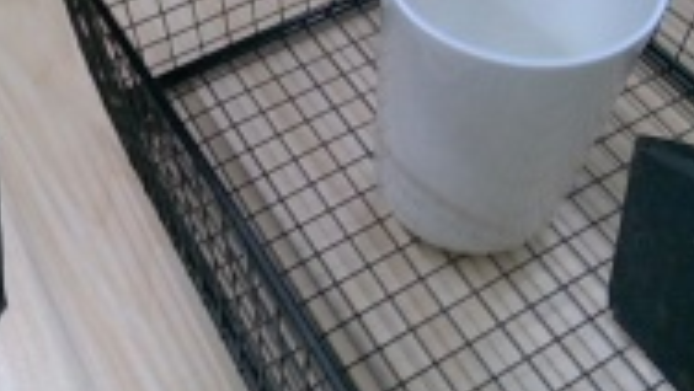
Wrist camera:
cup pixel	[514, 60]
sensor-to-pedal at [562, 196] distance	Not visible.
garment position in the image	No garment visible.
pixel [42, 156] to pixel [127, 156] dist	4cm.
